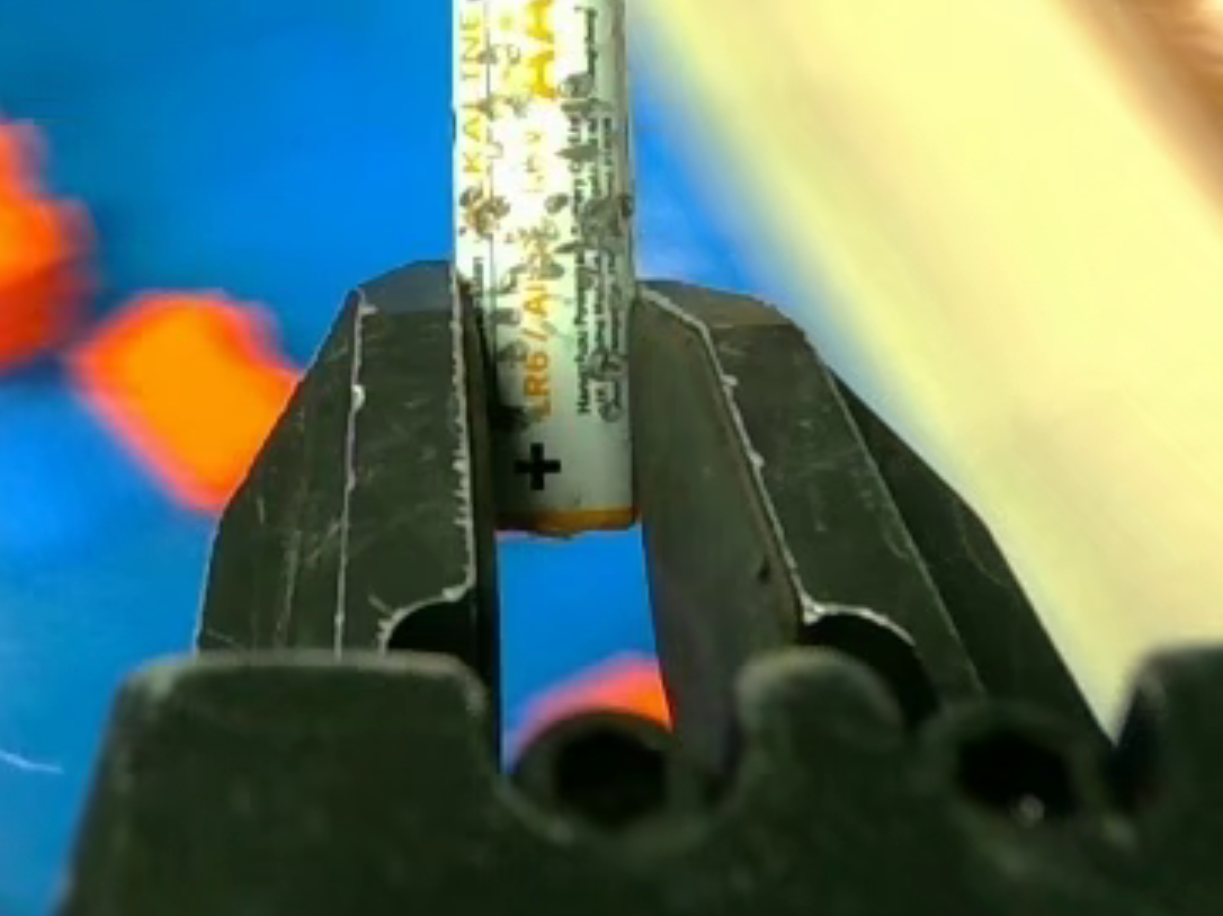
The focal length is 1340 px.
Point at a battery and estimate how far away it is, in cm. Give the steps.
Pixel: (545, 204)
Endpoints: (454, 223), (633, 223)
Apparent span = 633 - 454 = 179 px
True span: about 1.4 cm
Depth = focal length * true span / apparent span = 1340 * 1.4 / 179 = 10.5 cm
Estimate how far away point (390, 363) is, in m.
0.084
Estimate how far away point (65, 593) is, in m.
0.203
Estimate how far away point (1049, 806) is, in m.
0.062
